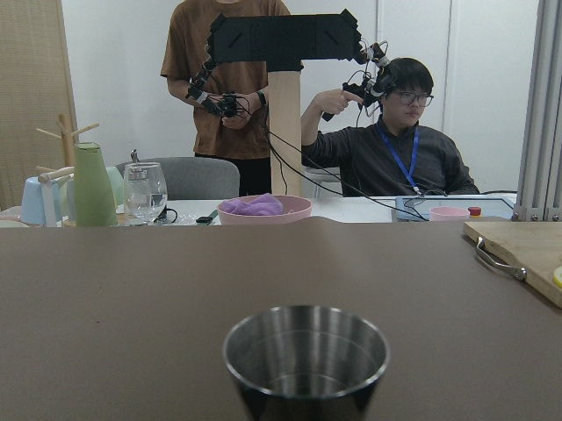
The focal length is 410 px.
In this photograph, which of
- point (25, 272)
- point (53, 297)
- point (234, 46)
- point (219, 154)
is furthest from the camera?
point (219, 154)

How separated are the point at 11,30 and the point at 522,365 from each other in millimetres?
2146

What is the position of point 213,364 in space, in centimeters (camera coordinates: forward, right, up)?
(30.4, -5.0, -11.3)

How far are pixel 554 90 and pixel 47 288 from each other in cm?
70.7

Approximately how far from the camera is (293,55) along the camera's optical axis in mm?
1165

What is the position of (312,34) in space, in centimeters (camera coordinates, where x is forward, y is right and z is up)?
(114.8, 8.6, 50.2)

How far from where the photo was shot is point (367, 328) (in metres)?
0.128

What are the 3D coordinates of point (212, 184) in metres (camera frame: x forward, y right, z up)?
(1.384, -0.232, 0.096)

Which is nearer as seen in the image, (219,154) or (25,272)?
(25,272)

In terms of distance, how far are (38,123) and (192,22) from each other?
3.006 feet

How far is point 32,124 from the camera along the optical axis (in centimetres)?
185.4

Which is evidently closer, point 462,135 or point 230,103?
point 230,103

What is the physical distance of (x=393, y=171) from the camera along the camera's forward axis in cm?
152.5

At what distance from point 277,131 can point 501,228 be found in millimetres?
780

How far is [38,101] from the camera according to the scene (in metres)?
1.858

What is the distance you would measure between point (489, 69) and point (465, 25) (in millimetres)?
290

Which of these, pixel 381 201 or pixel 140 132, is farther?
pixel 140 132

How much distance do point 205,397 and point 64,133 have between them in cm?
96.8

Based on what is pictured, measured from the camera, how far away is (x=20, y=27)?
1.755m

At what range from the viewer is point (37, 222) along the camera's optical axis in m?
0.810

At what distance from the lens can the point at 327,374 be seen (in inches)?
5.43

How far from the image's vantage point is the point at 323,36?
3.767ft

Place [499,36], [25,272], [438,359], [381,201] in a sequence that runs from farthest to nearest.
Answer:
[499,36] → [381,201] → [25,272] → [438,359]
